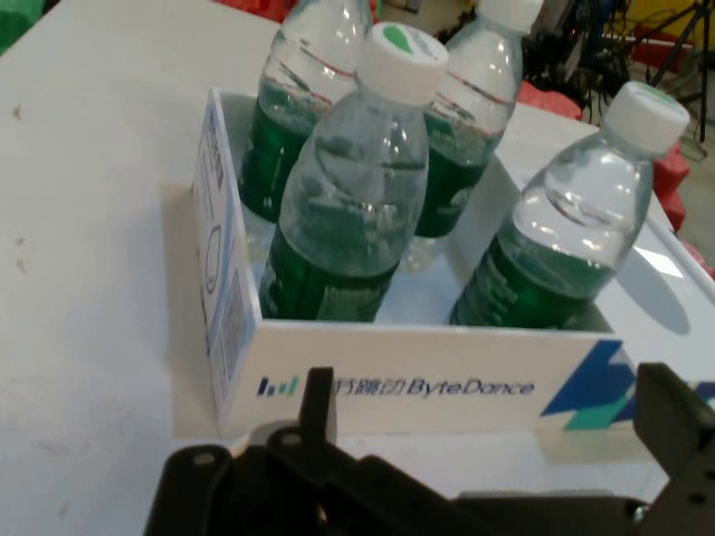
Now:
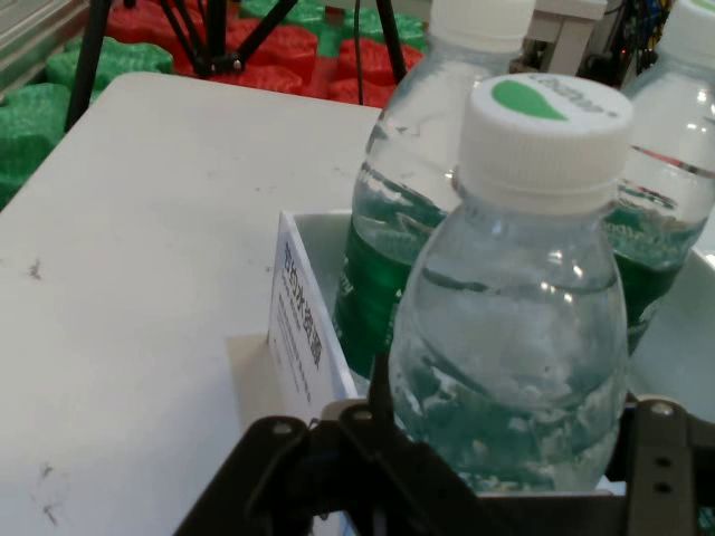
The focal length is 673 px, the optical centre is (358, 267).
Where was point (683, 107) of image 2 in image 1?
[488, 53]
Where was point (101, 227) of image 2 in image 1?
[69, 89]
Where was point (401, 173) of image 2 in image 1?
[292, 64]
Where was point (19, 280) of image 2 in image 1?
[7, 118]
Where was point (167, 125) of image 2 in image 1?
[131, 19]
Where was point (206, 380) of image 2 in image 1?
[141, 207]
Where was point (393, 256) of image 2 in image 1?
[281, 123]
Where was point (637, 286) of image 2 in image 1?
[450, 177]
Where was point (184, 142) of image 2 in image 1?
[145, 35]
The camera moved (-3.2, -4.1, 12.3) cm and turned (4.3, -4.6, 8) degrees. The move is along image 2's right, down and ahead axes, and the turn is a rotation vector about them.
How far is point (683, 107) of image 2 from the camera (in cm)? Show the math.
Match in image 1: (488, 53)
Lens distortion: small
With the camera's turn undone = (488, 53) rotated by (-4.3, 4.6, -8) degrees = (514, 85)
Disparity in x = 514 - 683 = -169 px
Pixels from centre = 514 - 358 = 156 px
Depth = (focal length × move right - pixels from centre × move ahead) / disparity = (673 × (-3.2) - 156 × 12.3) / (-169) = (-2153.6 - 1918.8) / (-169) = -4072.4 / (-169) = 24.1 cm
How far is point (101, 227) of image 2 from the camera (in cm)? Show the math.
Match in image 1: (69, 89)
Lens distortion: small
With the camera's turn undone = (69, 89) rotated by (-4.3, 4.6, -8) degrees = (117, 183)
Disparity in y = 183 - 227 = -44 px
Pixels from centre = 183 - 267 = -84 px
Depth = (focal length × move down - pixels from centre × move ahead) / disparity = (673 × (-4.1) - (-84) × 12.3) / (-44) = (-2759.3 - (-1033.2)) / (-44) = -1726.1 / (-44) = 39.2 cm
